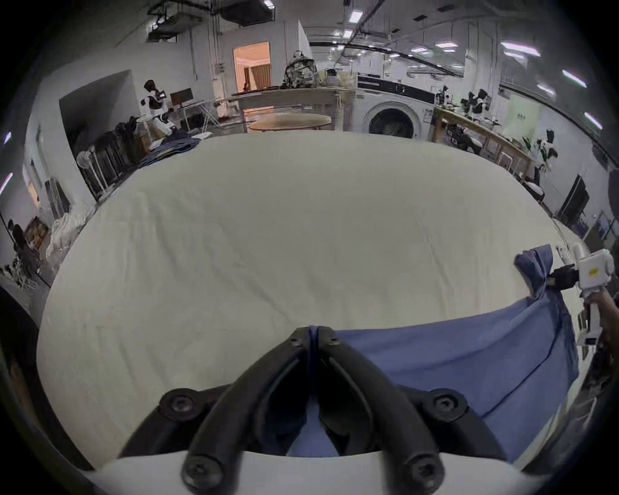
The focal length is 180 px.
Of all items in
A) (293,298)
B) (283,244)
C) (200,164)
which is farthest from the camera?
(200,164)

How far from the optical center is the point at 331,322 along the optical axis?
18.8 centimetres

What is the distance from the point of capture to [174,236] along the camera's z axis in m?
0.261

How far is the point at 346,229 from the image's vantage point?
0.907 feet

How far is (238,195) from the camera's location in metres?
0.334

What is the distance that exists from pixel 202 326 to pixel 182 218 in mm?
219

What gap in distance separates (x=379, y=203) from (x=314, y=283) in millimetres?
205

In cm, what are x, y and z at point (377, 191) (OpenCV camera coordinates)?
(13.9, -11.7, 35.0)

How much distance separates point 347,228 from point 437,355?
0.212 meters

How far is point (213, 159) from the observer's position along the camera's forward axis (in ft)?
1.549

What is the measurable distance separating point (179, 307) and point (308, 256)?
0.605ft

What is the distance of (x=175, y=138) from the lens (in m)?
2.275

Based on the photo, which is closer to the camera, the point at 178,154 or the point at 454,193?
the point at 454,193

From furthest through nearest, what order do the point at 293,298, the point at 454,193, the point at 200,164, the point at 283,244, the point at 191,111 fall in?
the point at 191,111 → the point at 200,164 → the point at 454,193 → the point at 283,244 → the point at 293,298

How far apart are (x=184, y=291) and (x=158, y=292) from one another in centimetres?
4.8

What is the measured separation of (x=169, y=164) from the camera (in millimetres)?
488

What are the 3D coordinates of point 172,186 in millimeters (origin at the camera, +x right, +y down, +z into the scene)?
(-356, -160, 375)

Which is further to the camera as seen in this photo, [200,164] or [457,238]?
[200,164]

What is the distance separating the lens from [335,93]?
3.203 ft

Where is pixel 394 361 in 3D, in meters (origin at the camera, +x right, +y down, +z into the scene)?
(0.073, 0.098, 0.128)

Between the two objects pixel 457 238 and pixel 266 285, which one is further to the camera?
pixel 457 238

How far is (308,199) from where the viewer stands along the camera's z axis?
32.4 centimetres

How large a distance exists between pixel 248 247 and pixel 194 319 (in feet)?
0.399
